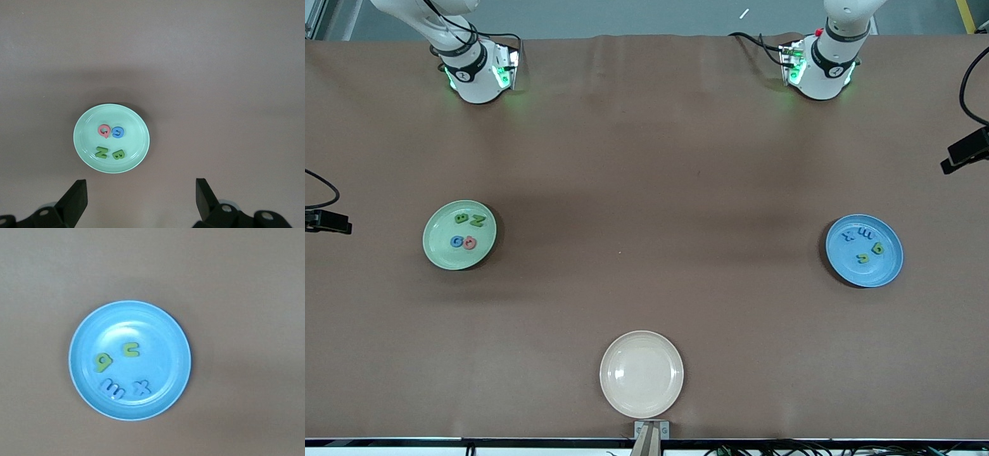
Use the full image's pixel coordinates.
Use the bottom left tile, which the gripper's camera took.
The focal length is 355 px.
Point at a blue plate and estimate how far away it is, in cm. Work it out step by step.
Pixel: (156, 335)
Opposite edges: (69, 360), (191, 360)
Apparent size = 191 - 69 = 122 px
True size ≈ 20.1 cm
Distance from the camera = focal length × true size / apparent size = 355 × 20.1 / 122 = 58.5 cm
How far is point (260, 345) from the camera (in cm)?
61.4
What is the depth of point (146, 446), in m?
0.64
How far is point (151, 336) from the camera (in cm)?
59.6
